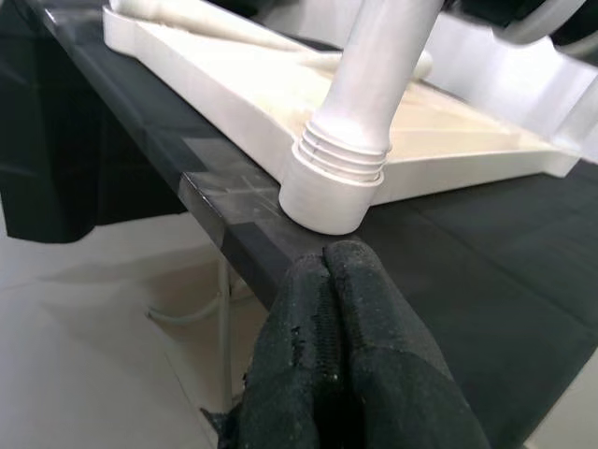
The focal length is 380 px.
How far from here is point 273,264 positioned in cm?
19.4

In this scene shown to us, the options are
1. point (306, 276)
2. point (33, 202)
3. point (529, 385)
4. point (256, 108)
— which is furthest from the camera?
point (33, 202)

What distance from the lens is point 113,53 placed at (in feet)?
1.272

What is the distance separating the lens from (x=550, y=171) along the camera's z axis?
53.5cm

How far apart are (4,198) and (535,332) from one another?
0.909 m

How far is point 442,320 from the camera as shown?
0.200m

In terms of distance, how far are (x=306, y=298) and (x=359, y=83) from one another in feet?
0.483

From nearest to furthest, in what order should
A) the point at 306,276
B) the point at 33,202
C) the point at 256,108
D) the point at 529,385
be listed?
the point at 306,276 < the point at 529,385 < the point at 256,108 < the point at 33,202

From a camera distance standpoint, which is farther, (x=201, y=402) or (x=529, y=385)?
(x=201, y=402)

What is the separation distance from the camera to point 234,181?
0.251 m

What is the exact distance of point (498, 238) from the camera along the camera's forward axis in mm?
305

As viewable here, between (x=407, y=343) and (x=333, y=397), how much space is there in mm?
14

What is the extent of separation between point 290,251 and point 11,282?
0.922m

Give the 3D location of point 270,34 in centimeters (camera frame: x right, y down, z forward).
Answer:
(-3.6, -22.1, 43.5)

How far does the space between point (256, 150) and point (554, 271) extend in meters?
0.243

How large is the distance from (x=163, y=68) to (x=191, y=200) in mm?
180

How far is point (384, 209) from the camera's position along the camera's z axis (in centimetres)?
28.5

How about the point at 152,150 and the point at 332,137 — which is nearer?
the point at 332,137

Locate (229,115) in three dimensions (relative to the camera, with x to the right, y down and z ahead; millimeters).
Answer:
(-55, -84, 289)

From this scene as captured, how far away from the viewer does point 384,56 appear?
0.178 m

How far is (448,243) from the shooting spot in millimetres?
272

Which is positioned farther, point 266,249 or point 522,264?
point 522,264

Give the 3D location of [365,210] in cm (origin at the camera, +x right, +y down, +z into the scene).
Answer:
(3.9, -0.9, 22.8)
